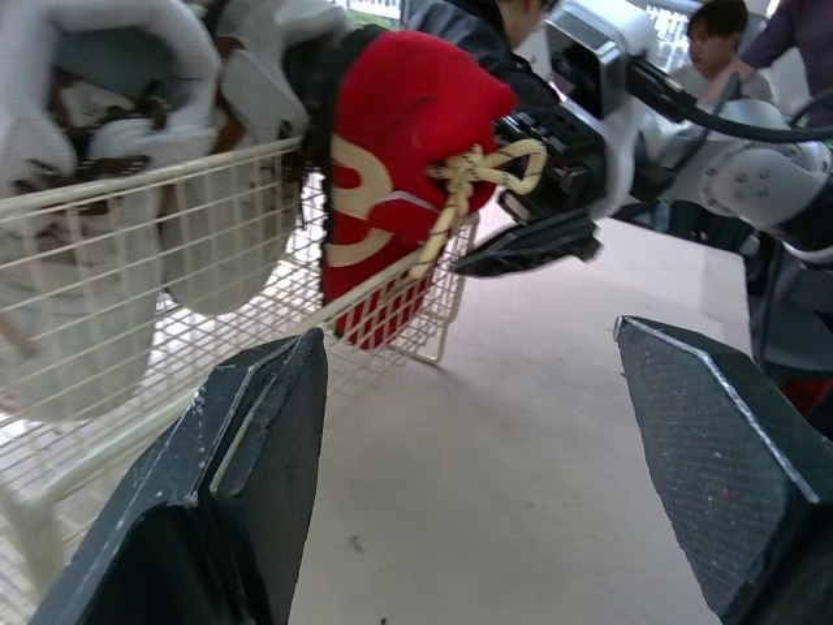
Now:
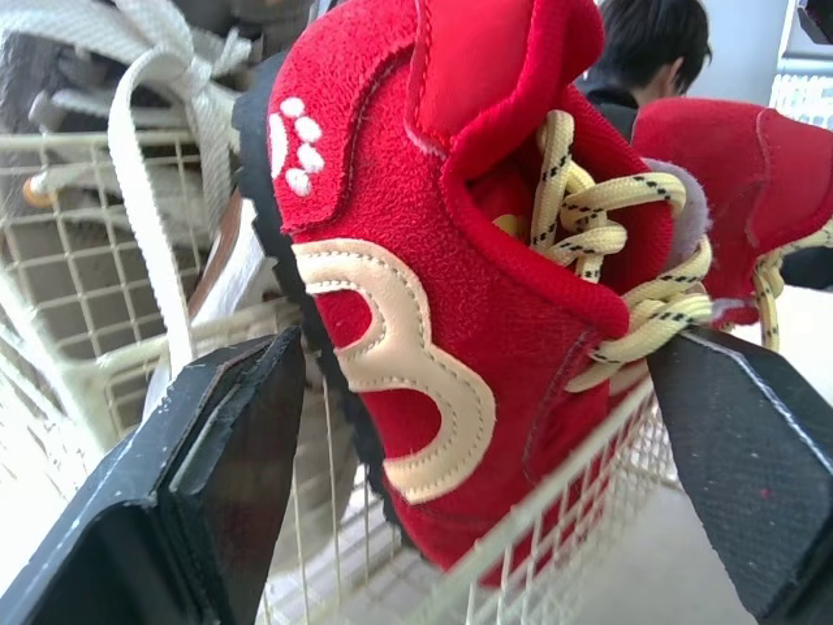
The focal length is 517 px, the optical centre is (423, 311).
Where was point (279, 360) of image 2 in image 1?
on the gripper
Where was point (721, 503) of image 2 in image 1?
on the gripper
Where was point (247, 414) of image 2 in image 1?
on the gripper
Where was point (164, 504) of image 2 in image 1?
on the gripper
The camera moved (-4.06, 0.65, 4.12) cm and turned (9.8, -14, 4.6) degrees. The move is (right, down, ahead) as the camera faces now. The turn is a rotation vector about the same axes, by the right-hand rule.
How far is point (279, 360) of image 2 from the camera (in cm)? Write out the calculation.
Match in image 1: it moves with the camera, so can't triangulate
Estimated depth ≈ 8.3 cm
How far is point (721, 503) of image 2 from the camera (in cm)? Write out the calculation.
Match in image 1: it moves with the camera, so can't triangulate
Estimated depth ≈ 7.5 cm
